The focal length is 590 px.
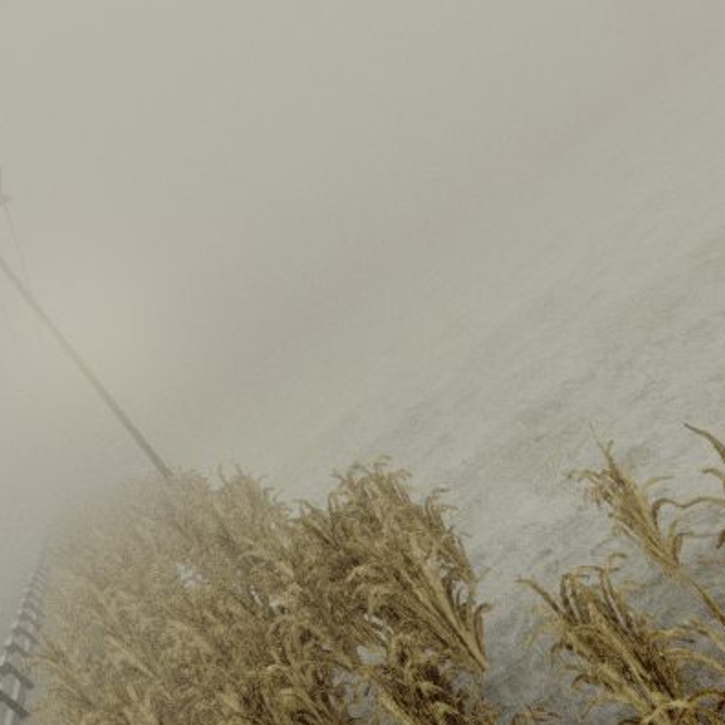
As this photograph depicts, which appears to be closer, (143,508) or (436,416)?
(436,416)

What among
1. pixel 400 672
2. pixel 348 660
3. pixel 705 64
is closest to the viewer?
pixel 400 672

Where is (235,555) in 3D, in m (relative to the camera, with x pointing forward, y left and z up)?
(9.72, 2.13, -3.29)

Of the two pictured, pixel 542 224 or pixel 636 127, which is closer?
pixel 542 224

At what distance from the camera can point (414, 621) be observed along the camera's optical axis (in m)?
5.64

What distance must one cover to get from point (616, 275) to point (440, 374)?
5.21m

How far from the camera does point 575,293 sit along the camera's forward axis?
14.9m

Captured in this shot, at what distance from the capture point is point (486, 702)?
5.12 metres

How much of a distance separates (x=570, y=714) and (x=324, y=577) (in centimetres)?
307

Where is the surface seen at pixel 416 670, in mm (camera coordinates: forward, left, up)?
(4298, -418, -2396)

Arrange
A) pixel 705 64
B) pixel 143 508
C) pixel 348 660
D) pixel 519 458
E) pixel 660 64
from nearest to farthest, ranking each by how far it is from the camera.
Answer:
pixel 348 660 → pixel 519 458 → pixel 143 508 → pixel 705 64 → pixel 660 64

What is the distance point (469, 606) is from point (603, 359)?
20.8ft

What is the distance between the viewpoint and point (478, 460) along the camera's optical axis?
9.94 meters

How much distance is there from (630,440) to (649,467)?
81 centimetres

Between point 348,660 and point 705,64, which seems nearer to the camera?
point 348,660

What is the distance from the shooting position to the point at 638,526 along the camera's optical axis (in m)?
4.67

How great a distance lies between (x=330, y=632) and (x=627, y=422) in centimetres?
487

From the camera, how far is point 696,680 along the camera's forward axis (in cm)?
402

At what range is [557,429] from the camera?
9.08 metres

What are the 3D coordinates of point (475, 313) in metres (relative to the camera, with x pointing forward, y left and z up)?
(21.05, -4.07, 1.64)

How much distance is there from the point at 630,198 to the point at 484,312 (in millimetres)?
6907
